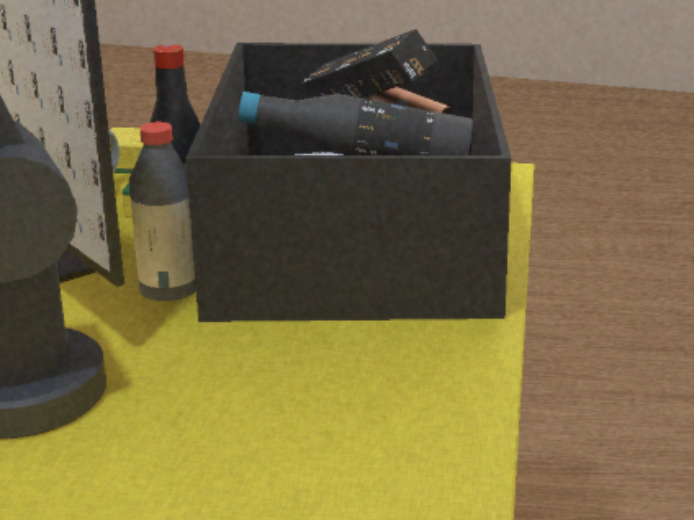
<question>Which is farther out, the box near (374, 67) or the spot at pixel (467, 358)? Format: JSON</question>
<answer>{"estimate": "box near (374, 67)"}</answer>
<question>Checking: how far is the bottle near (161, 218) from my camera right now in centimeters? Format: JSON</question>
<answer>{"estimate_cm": 117.1}</answer>
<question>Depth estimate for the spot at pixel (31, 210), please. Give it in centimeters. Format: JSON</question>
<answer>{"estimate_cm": 93.3}</answer>
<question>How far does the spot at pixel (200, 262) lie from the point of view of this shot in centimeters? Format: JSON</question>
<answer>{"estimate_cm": 114.1}</answer>
